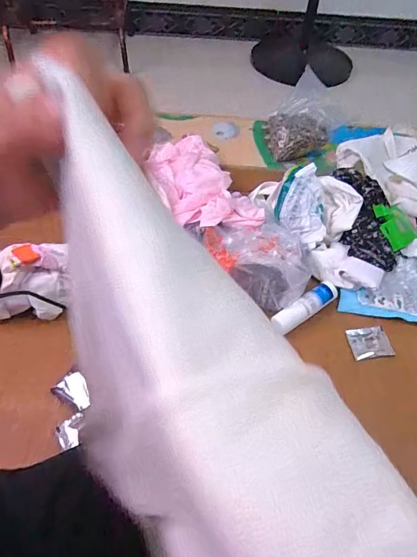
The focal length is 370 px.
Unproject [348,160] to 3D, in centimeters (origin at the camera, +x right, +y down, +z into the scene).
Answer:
(34.7, -29.4, 88.3)

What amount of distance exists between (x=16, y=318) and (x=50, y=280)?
0.10m

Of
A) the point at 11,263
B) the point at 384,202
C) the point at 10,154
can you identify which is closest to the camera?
the point at 10,154

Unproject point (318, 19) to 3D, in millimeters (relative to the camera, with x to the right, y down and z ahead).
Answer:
(414, -971, 1308)

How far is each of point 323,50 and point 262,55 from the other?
238mm

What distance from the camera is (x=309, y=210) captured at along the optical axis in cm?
77.8

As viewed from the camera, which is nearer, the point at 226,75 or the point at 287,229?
the point at 287,229

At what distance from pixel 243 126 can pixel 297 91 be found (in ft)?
0.60

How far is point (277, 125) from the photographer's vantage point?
985mm

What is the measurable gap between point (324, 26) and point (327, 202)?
3.192ft

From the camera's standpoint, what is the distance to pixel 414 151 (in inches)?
37.62

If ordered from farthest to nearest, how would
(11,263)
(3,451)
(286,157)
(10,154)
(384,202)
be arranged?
(286,157) → (384,202) → (11,263) → (3,451) → (10,154)

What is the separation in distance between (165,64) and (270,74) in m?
0.44

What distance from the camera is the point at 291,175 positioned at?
80.4 cm

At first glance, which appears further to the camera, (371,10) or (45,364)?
(371,10)

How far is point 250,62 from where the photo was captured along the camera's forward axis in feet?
4.73

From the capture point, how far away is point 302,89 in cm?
98.8

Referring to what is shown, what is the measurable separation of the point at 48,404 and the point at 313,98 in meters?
0.96

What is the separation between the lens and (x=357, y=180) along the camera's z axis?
0.82 meters

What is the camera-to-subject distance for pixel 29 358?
2.142ft

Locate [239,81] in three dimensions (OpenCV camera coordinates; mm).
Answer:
(133, -826, 1501)

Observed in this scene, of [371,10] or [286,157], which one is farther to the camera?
[371,10]

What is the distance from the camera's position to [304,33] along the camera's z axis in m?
1.33
